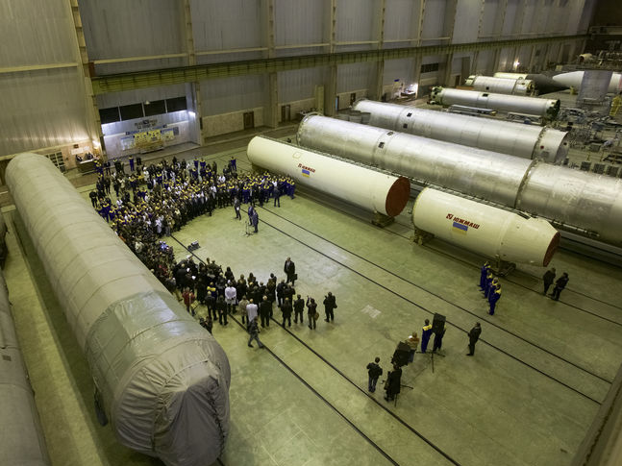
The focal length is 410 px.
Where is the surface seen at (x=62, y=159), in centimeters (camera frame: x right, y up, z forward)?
(-1607, 477, 2618)

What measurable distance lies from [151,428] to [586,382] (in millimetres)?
11663

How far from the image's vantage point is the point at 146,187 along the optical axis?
80.7 feet

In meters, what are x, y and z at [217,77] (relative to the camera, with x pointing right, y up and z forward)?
(-7.08, 11.80, 30.86)

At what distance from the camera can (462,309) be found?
47.8ft

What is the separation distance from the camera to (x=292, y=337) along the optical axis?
43.8ft

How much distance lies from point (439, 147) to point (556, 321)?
10.6m

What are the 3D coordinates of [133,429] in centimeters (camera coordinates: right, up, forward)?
(-343, -379, 782)

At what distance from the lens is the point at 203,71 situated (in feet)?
98.3

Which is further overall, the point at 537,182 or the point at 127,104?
the point at 127,104

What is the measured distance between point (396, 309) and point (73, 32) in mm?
24362

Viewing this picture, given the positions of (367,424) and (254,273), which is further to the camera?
(254,273)

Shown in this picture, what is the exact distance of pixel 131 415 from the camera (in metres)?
7.73

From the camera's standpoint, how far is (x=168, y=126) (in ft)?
105

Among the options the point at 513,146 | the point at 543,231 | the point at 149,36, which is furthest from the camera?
the point at 149,36

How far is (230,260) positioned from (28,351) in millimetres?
7551

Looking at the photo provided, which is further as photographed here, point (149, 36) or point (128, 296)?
point (149, 36)

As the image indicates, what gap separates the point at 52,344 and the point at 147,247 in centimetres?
459

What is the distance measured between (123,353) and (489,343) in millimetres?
10763

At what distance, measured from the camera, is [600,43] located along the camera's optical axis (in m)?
77.6

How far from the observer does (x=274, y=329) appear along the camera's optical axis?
1373 centimetres

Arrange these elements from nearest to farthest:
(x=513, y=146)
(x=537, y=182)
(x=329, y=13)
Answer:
(x=537, y=182)
(x=513, y=146)
(x=329, y=13)

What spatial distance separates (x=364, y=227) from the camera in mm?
20368
